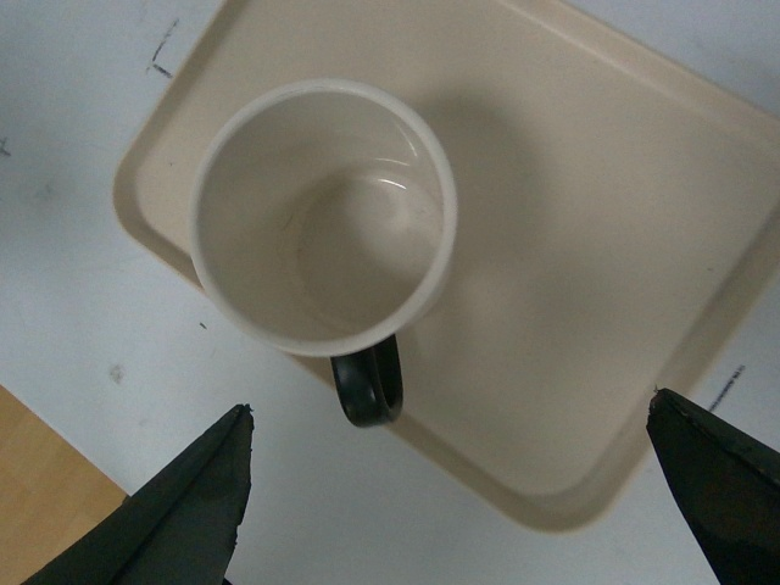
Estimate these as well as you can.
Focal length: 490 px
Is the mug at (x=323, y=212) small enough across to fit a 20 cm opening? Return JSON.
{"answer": true}

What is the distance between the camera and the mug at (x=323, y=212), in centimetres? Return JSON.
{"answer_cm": 25.5}

